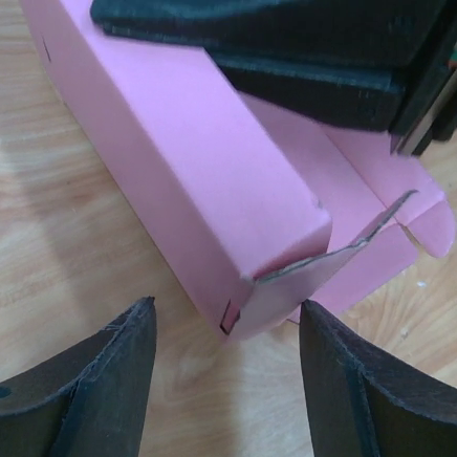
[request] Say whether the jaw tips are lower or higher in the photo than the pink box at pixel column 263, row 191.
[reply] lower
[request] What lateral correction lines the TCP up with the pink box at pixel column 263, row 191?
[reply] right 9 millimeters
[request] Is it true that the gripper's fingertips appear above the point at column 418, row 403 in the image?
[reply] yes
